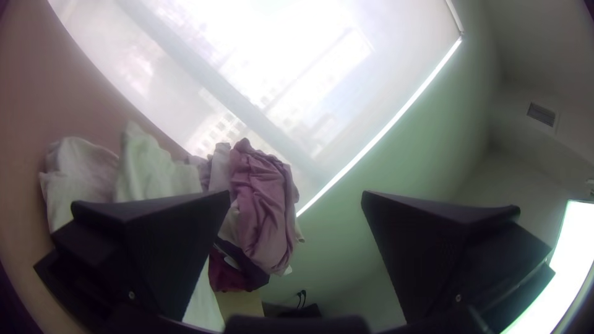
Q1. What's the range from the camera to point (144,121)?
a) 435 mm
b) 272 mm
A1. a)

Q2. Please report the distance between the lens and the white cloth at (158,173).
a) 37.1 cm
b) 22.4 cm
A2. b)

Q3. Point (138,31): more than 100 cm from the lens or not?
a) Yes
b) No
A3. b)

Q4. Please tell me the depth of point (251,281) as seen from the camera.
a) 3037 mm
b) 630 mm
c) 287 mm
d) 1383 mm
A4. c)

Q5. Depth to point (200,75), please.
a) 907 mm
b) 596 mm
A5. b)

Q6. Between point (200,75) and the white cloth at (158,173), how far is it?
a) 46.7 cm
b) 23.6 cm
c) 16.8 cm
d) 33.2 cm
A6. a)

